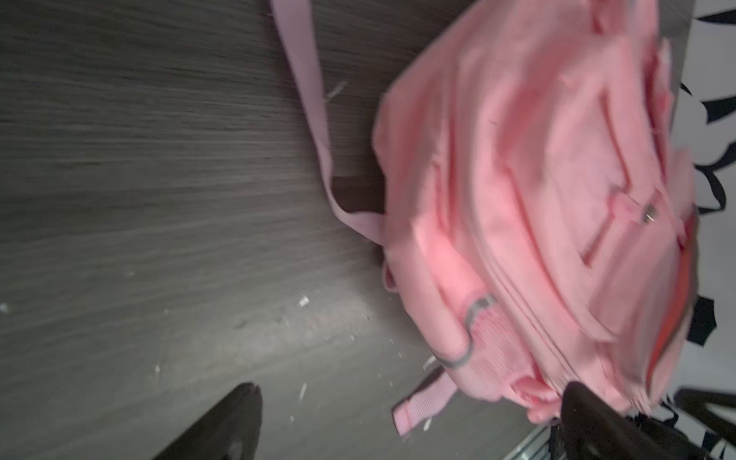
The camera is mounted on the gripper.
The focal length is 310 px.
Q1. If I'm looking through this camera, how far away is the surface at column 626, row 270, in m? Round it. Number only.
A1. 0.19

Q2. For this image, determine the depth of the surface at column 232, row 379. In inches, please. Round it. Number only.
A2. 7

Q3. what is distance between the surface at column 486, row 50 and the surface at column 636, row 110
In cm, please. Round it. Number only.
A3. 11

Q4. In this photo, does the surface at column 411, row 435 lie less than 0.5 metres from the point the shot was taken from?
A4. Yes.

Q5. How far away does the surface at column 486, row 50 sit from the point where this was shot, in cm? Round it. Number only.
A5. 14

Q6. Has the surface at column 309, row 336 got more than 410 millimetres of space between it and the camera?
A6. No.

